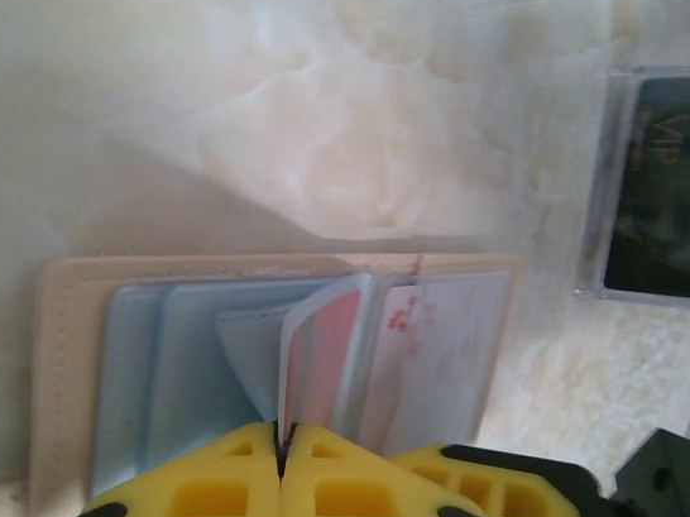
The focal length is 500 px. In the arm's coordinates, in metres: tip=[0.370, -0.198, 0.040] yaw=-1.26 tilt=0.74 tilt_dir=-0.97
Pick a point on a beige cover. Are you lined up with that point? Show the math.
Beige cover: pixel (76, 287)
Where the gripper would land if it went straight down: (213, 403)
Gap right in the picture ≈ -0.027 m
Gap up in the picture ≈ 0.032 m
Picture right, in the arm's axes = (cos(yaw), sin(yaw)) = (cos(-1.26), sin(-1.26)) = (0.306, -0.952)
Picture up, in the arm's axes = (-sin(yaw), cos(yaw)) = (0.952, 0.306)
Move = gap right × picture right + gap up × picture up = -0.027 × (0.306, -0.952) + 0.032 × (0.952, 0.306) = (0.022, 0.035) m
Goal = tip + move = (0.370, -0.198) + (0.022, 0.035) = (0.392, -0.163) m
Length of the move = √(0.022² + 0.035²) = 0.041 m
Lined up (within 0.02 m)? 0.041 ≥ 0.02, so no
